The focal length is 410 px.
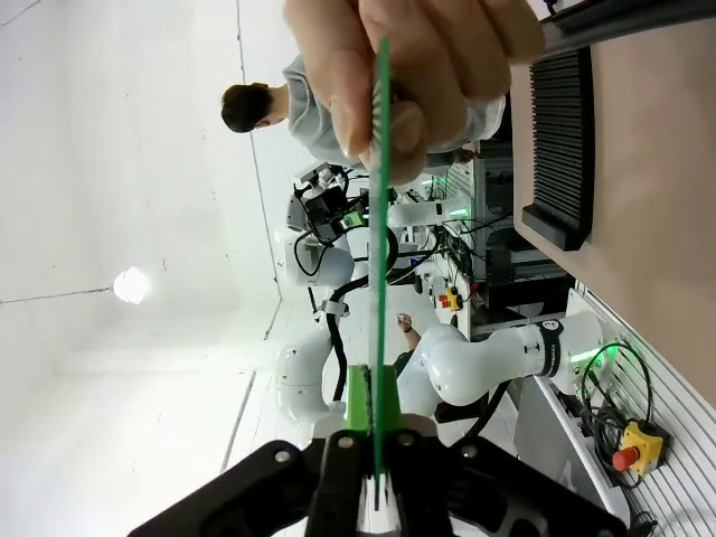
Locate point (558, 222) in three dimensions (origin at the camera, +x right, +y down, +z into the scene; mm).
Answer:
(332, -90, 611)

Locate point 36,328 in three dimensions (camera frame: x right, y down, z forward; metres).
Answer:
(-3.873, 0.624, 3.694)

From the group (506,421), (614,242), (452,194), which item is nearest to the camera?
(614,242)

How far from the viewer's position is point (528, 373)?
794 millimetres

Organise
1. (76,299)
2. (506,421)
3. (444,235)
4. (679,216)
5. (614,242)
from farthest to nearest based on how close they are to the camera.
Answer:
(76,299) → (506,421) → (444,235) → (614,242) → (679,216)

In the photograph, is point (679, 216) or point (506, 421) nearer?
point (679, 216)

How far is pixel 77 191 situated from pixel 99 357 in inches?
84.89

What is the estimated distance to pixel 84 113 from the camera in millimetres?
3883

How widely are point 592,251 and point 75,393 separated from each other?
4.720m

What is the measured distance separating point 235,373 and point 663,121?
4.203 m

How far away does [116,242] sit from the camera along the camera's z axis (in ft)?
15.250

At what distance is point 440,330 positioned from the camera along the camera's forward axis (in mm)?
869

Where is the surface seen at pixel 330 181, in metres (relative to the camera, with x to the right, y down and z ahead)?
(-0.056, -0.185, 0.774)

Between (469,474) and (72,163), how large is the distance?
18.635 feet

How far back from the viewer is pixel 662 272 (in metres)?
0.391

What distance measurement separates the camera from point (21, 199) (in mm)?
3489

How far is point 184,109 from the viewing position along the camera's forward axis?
4156 mm

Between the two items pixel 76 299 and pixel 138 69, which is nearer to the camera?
pixel 138 69

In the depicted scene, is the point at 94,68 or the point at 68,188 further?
the point at 68,188

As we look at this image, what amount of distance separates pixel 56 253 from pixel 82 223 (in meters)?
0.562

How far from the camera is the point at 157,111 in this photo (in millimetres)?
4103

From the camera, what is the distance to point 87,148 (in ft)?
13.394

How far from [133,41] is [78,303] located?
338.5cm
